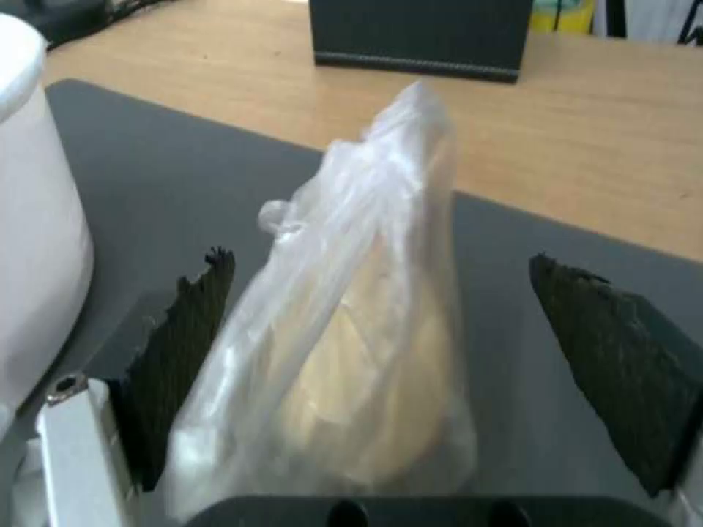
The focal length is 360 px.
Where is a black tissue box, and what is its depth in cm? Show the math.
Location: (447, 37)
Opposite edges: (313, 40), (524, 40)
Apparent size = 524 - 313 = 211 px
Real size ≈ 20.1 cm
Depth = focal length × real size / apparent size = 360 × 20.1 / 211 = 34.3 cm
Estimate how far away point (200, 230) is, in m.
0.231
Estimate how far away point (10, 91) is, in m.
0.145
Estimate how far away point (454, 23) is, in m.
0.315
